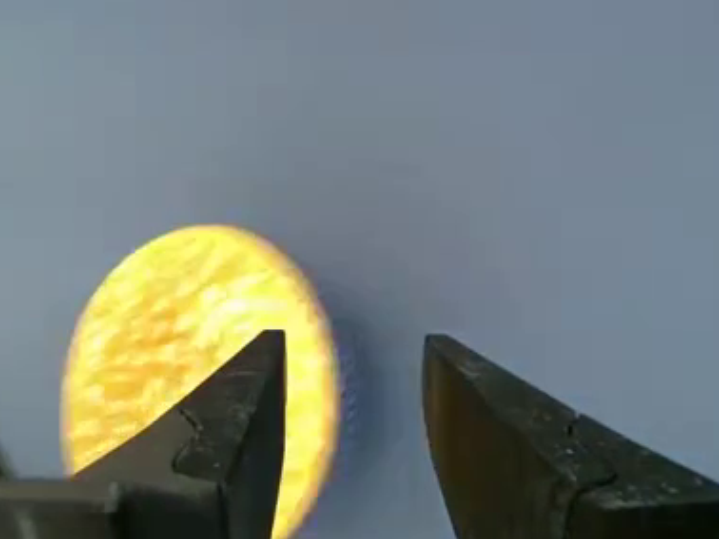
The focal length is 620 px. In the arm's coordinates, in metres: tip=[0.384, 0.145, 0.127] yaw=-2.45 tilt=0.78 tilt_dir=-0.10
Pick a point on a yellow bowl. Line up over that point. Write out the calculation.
Yellow bowl: at (208, 286)
Spot straight below the gripper: (532, 355)
Error right in the image ≈ -0.104 m
Error up in the image ≈ 0.025 m
Image right, in the arm's axes = (cos(yaw), sin(yaw)) = (cos(-2.45), sin(-2.45)) = (-0.770, -0.638)
Image up, in the arm's axes = (-sin(yaw), cos(yaw)) = (0.638, -0.770)
Move = error right × image right + error up × image up = -0.104 × (-0.770, -0.638) + 0.025 × (0.638, -0.770) = (0.096, 0.047) m
New position = tip + move = (0.384, 0.145) + (0.096, 0.047) = (0.480, 0.192) m
Distance to move = √(0.096² + 0.047²) = 0.107 m
Lined up already (within 0.02 m)? 0.107 ≥ 0.02, so no
